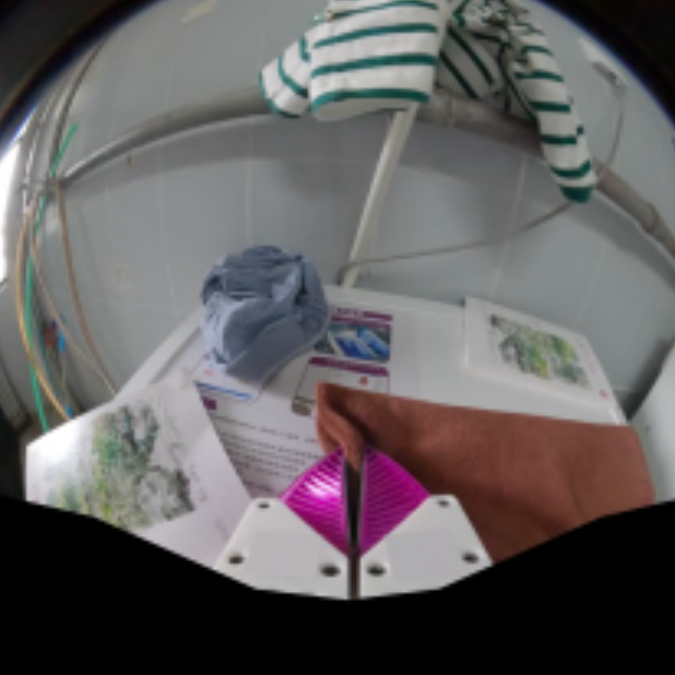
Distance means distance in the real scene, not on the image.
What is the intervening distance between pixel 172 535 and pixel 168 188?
0.529 m

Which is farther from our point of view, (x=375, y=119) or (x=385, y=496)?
(x=375, y=119)

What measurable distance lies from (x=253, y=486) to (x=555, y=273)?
0.493 meters

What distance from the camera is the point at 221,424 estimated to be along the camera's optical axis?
209mm

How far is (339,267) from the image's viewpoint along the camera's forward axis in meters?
0.437

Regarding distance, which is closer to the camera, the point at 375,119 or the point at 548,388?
the point at 548,388

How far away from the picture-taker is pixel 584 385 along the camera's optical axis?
255 mm

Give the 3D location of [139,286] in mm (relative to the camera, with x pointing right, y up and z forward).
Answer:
(-459, 118, 537)

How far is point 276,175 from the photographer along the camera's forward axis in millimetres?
372

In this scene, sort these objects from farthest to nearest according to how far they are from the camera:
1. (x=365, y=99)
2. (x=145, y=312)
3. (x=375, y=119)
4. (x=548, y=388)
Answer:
(x=145, y=312) > (x=375, y=119) > (x=548, y=388) > (x=365, y=99)

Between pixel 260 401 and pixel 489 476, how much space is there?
19.2 centimetres

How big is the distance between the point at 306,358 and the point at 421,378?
11.5cm

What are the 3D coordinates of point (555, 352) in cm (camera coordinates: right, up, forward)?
(29.5, -1.9, 30.5)

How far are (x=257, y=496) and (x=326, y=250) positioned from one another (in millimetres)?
356

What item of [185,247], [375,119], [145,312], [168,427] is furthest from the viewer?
[145,312]

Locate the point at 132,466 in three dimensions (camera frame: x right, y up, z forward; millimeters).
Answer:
(-150, -93, 150)

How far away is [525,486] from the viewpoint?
0.505ft

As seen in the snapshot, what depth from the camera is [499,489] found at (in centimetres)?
15.7

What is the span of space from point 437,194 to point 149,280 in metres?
0.585

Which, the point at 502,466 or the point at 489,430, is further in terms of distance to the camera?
the point at 489,430

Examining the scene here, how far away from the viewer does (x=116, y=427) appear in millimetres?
172

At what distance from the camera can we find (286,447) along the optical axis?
0.653 ft

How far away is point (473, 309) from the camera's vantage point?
1.221 feet
